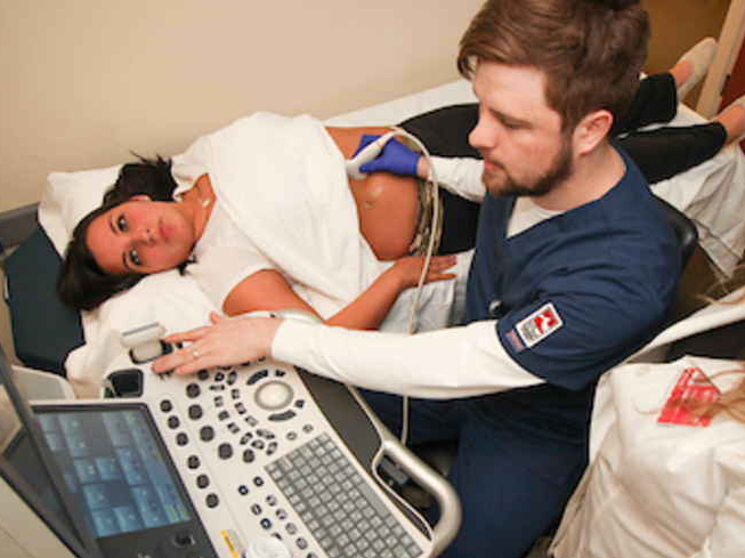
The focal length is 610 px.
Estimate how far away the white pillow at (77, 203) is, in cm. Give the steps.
Edge pixels: (123, 163), (58, 253)
Physical size ≈ 30.1 cm
Size in pixels = √((123 − 58)² + (253 − 163)²) = 111 px
Depth = focal length × physical size ÷ size in pixels = 610 × 30.1 ÷ 111 = 165.4 cm
